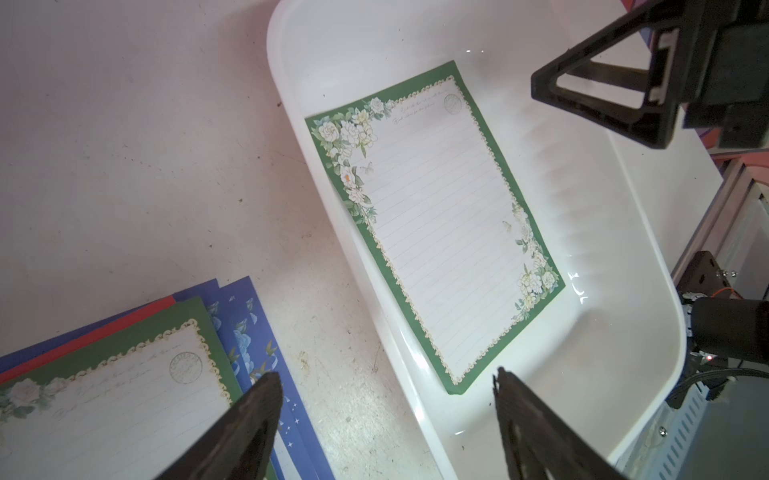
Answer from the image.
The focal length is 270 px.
the green-bordered stationery paper sheet at (x=417, y=169) L-R distance from jaws: right: 2.9 cm
Fingers up or down in cam image for the green-bordered stationery paper sheet at (x=417, y=169): up
